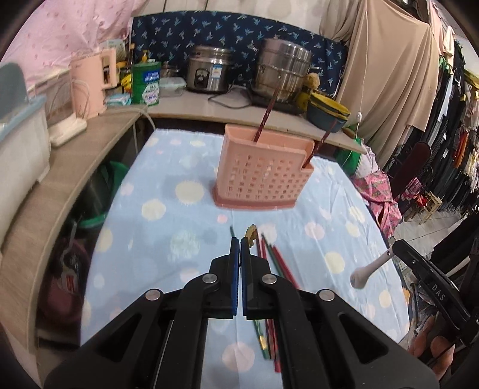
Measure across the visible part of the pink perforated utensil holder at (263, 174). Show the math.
Real size ≈ 15.9 cm
Opposite edges: (258, 209), (272, 131)
Apparent size = sqrt((272 - 258)^2 + (209 - 131)^2) = 79 px
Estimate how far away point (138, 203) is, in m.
0.317
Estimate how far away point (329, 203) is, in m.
0.447
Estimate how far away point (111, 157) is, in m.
0.650
